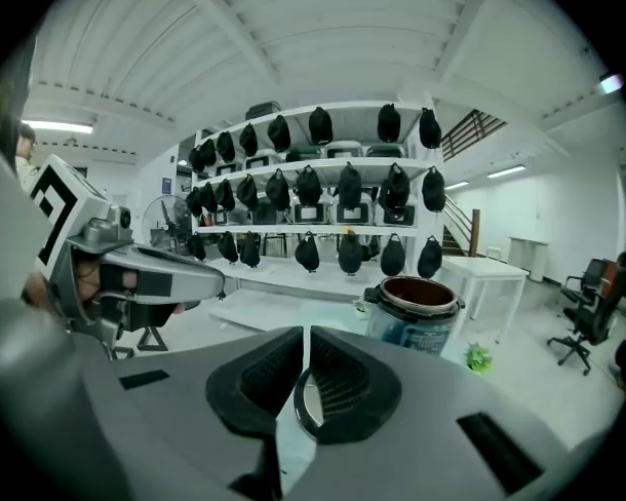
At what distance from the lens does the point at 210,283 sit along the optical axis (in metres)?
0.119

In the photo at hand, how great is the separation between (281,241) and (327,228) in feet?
9.535

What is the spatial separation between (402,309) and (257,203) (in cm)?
106.4

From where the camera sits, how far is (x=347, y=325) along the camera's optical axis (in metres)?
0.566

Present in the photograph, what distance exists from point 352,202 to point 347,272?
44.1 cm

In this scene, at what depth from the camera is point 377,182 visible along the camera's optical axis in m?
1.305

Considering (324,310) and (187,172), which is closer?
(324,310)

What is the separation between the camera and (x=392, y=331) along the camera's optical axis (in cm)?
34.2

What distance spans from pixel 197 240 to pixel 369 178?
1593mm

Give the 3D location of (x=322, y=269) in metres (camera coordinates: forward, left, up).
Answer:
(1.352, -0.086, -0.167)

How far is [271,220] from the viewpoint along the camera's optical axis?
120.1cm

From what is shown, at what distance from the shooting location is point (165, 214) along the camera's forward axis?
138.8 cm

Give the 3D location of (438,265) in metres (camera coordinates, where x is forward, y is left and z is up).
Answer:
(0.780, -0.744, -0.087)

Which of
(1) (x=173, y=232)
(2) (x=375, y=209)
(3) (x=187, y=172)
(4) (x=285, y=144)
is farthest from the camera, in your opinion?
(3) (x=187, y=172)

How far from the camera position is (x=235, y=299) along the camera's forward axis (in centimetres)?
164.6

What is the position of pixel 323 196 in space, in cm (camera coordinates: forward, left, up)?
(115.6, -8.5, 41.5)

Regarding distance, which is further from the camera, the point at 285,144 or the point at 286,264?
the point at 286,264

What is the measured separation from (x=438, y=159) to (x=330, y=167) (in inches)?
27.16

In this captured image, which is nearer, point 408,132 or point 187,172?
point 408,132

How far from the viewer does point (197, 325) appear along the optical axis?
1324mm

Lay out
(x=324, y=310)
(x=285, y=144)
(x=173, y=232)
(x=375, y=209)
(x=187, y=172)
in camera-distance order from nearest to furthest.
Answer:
(x=324, y=310), (x=285, y=144), (x=375, y=209), (x=173, y=232), (x=187, y=172)

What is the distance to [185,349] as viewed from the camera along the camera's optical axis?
3.200ft

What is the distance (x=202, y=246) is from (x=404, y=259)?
1606 mm
